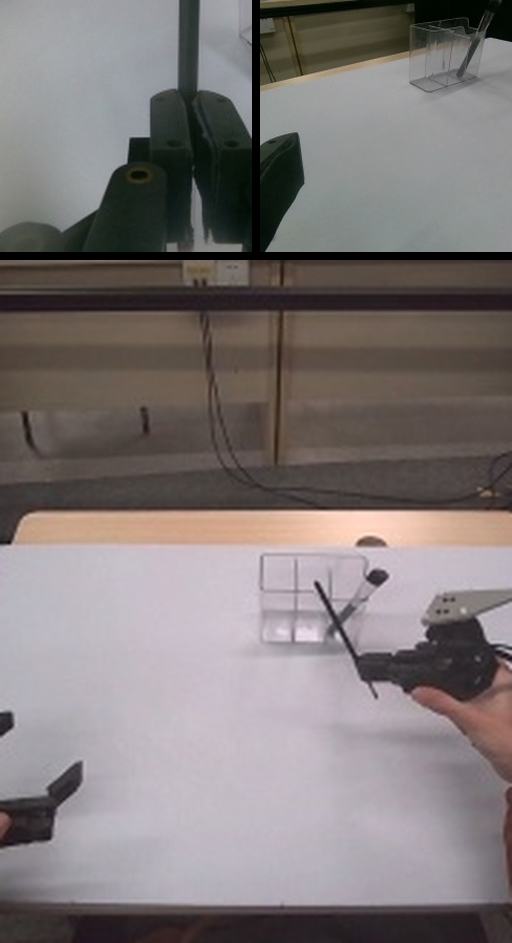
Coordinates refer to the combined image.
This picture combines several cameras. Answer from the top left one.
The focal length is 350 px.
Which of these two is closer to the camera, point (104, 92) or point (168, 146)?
point (168, 146)

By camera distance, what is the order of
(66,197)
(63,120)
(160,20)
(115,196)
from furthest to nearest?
(160,20) > (63,120) > (66,197) > (115,196)

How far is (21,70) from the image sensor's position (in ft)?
0.937

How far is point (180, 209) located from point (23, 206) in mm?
156

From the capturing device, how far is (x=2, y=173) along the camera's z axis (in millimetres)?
229

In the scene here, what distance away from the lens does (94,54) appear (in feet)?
0.905

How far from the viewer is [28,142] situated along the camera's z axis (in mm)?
239

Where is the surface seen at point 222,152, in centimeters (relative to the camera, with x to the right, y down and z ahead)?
(2.0, 0.6, 7.3)

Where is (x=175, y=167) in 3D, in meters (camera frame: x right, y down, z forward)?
(0.011, 0.009, 0.077)

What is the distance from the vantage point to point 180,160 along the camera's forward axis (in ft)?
0.250

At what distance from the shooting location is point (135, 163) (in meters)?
0.075

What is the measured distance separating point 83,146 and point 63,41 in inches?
4.37

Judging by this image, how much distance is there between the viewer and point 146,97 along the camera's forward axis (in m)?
0.236

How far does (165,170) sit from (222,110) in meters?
0.026

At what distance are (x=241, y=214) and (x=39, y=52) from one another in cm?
25.1

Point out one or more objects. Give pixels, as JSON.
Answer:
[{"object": "thin black pen", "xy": [189, 2]}]

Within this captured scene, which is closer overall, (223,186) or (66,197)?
(223,186)

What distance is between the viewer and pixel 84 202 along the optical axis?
20.3cm
